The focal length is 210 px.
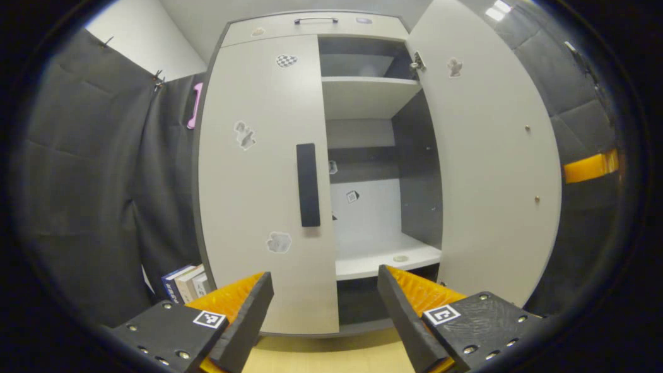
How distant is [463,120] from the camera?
0.306 meters

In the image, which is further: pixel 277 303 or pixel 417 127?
pixel 417 127

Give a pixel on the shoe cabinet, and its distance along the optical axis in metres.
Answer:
(316, 22), 0.389 metres

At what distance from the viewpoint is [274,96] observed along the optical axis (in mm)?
367

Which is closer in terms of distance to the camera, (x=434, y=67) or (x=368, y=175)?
(x=434, y=67)

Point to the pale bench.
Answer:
(322, 369)

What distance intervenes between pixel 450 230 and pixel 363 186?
37.9 cm

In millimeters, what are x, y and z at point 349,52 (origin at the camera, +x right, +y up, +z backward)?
(60, 454, -480)

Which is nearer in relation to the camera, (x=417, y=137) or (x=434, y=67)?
(x=434, y=67)

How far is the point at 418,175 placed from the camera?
56.3 cm

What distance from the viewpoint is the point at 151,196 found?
75.9 centimetres

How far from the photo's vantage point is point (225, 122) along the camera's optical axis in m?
0.360

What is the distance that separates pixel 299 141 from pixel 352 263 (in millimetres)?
355

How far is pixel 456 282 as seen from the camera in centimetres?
34.6

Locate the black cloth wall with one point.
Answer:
(83, 195)

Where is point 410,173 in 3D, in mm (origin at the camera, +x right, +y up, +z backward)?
(258, 43, -621)

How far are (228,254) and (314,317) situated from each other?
24.4 centimetres

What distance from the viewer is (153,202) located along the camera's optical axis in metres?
0.761

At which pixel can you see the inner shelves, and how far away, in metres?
(369,94), 0.488 metres

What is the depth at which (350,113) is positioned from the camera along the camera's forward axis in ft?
2.118

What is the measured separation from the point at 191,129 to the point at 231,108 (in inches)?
29.58
